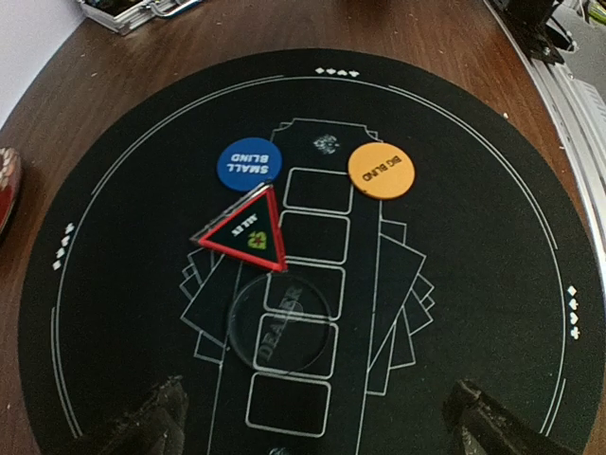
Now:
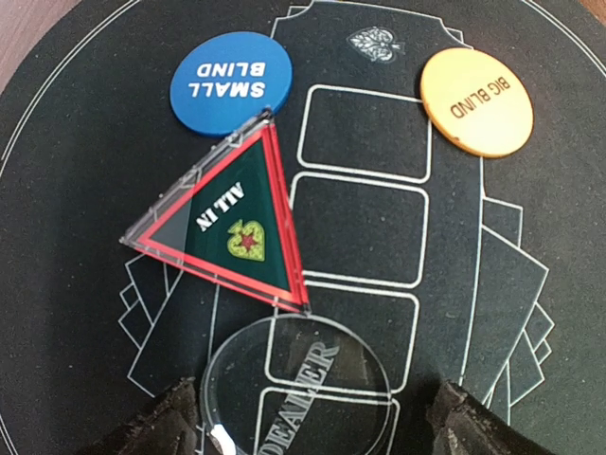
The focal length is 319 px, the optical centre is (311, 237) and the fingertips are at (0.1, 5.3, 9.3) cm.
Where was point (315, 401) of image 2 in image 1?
[289, 320]
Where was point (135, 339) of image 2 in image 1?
[191, 294]
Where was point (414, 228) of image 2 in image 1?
[341, 236]
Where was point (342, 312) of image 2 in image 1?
[304, 275]
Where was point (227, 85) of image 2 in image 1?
[248, 166]
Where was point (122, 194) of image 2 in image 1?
[188, 219]
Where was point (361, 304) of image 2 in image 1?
[314, 272]
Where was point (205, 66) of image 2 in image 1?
[236, 155]
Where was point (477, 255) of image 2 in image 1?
[378, 248]
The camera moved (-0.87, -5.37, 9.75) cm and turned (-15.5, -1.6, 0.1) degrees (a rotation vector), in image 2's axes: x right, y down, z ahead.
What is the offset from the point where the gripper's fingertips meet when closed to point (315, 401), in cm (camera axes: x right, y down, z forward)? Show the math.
Same point in image 1: (289, 320)
Lens distortion: too large to triangulate
Depth ≈ 9.5 cm
Right of the camera ≈ 0.1 cm
Down from the camera ≈ 5.4 cm
From the fingertips = (right, down, depth) − fingertips = (0.1, 5.4, 9.5) − (0.1, 5.3, 9.3) = (0.0, 0.1, 0.2) cm
Between the fingers? yes
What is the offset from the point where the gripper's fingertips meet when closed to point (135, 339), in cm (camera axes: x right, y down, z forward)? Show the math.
Same point in image 1: (191, 294)
Lens distortion: large, but it has little effect on this depth
Without the rotation = (191, 294) rotated by (15.5, 1.6, -0.1) degrees = (202, 207)
Parallax in y = 207 − 339 = -132 px
Pixels from centre = 207 − 237 = -30 px
Depth = (focal length × move down − pixels from centre × move ahead) / parallax = (319 × (-5.37) − (-30) × 9.75) / (-132) = (-1713.03 − (-292.5)) / (-132) = -1420.53 / (-132) = 10.8 cm
Right of the camera ≈ -6.9 cm
Down from the camera ≈ 4.0 cm
From the fingertips = (right, down, depth) − fingertips = (-6.9, 4.0, 10.8) − (0.1, 5.3, 9.3) = (-7.0, -1.3, 1.5) cm
Between the fingers? no
